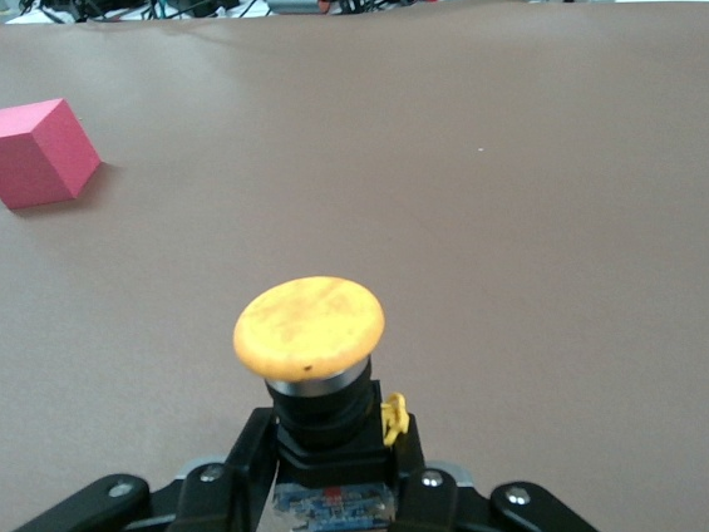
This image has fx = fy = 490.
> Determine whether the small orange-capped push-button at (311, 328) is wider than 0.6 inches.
yep
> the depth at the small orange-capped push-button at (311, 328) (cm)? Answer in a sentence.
Seen from the camera, the small orange-capped push-button at (311, 328) lies at a depth of 11.9 centimetres.
